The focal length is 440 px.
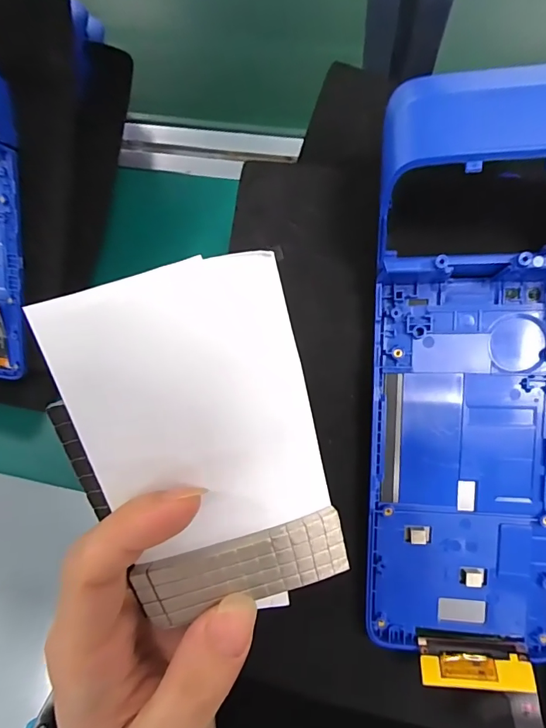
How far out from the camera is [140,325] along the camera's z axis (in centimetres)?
15.3

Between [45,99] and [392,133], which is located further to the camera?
[45,99]

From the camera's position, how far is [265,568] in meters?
0.144

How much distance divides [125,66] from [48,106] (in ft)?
0.272

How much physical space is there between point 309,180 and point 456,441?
135 mm

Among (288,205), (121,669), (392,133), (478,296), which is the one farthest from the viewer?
(288,205)

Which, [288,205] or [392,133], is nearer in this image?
[392,133]

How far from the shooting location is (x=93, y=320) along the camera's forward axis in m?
0.142

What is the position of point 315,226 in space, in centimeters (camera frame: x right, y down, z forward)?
(2.0, -6.1, 21.3)

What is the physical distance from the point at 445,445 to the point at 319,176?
0.439 ft

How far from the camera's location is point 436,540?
0.601ft

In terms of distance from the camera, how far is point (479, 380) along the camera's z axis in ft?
0.615

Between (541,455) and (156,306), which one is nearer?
(156,306)

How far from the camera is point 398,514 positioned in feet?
0.611

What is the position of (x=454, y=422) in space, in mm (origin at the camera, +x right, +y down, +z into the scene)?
(79, 27, 189)

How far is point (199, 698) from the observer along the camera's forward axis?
13.0cm

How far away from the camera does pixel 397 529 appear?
7.29 inches

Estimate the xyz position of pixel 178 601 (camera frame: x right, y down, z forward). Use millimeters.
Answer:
(-33, 83, 142)

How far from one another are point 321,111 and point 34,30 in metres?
0.210

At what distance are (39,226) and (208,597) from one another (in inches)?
12.28

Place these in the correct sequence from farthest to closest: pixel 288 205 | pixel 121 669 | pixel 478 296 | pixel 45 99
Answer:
pixel 45 99 → pixel 288 205 → pixel 478 296 → pixel 121 669

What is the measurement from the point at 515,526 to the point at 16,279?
365 millimetres

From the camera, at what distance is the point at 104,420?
13.7cm
